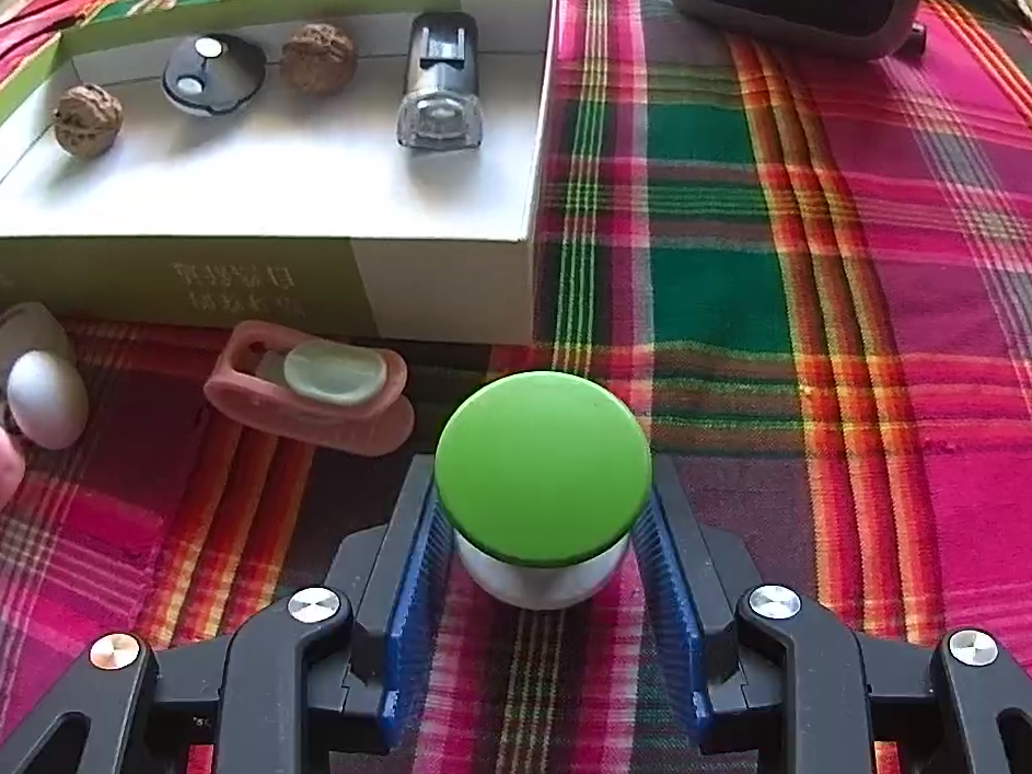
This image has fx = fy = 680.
Q: Assuming grippers parked at each side edge of the image and the closer one picks things up, will the left gripper pick up the pink case at <311, 389>?
[a] no [b] yes
A: [b] yes
Q: If this photo were printed across a two-page spread, which page would the green tray at <234, 290> be on, right or left?
[a] left [b] right
A: [a] left
Q: With 12 o'clock as straight ahead, which is closer to the direction of the green tray at <234, 290> for a viewer in front of the camera looking back at it: 9 o'clock or 3 o'clock?
[a] 9 o'clock [b] 3 o'clock
A: [b] 3 o'clock
